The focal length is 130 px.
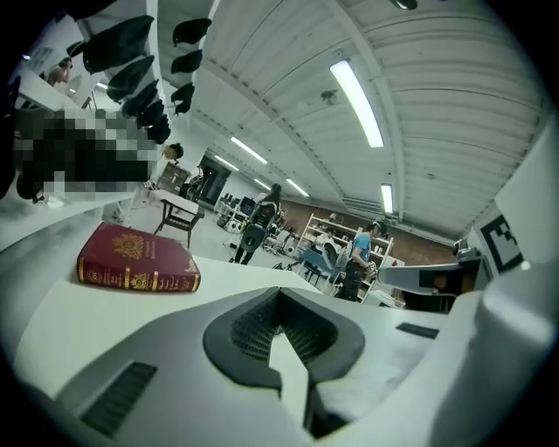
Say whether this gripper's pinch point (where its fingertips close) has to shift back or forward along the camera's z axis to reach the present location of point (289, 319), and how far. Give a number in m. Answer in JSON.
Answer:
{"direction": "back", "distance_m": 0.021}

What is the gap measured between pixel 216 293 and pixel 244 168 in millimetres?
5253

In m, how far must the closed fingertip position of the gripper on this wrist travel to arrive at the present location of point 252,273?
0.391

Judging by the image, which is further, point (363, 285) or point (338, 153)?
point (363, 285)

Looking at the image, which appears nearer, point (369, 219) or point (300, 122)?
point (300, 122)

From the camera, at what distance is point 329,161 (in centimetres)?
293.3

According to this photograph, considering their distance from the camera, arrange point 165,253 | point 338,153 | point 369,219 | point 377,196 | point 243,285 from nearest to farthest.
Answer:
point 165,253 < point 243,285 < point 338,153 < point 377,196 < point 369,219

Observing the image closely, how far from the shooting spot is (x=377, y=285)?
2.871 m

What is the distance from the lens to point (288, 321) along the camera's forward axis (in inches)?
3.54

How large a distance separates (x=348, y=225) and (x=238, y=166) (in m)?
4.607

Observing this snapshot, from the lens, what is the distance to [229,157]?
14.685ft

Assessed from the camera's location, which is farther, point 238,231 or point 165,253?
point 238,231

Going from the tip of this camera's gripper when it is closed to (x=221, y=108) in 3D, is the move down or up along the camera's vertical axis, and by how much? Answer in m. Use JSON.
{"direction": "up", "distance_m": 2.821}

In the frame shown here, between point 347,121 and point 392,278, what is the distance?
2.467 m

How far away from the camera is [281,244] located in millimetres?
4715

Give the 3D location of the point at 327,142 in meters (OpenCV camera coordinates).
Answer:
(0.994, -1.662, 2.370)

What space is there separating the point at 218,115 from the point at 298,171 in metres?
2.925

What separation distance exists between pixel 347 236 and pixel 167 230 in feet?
16.003

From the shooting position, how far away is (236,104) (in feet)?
7.119

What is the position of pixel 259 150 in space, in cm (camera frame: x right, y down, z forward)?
(-60.8, -238.5, 395.7)

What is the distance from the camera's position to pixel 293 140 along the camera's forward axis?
8.345 ft

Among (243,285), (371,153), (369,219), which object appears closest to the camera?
(243,285)

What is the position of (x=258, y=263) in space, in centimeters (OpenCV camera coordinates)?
(-46.0, 89.3, 288.4)

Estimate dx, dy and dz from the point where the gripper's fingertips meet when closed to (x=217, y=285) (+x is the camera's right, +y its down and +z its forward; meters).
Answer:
(-0.161, 0.102, 0.189)

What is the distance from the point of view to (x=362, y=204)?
3835 millimetres

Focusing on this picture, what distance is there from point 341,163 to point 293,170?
1.881m

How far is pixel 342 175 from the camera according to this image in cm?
321.4
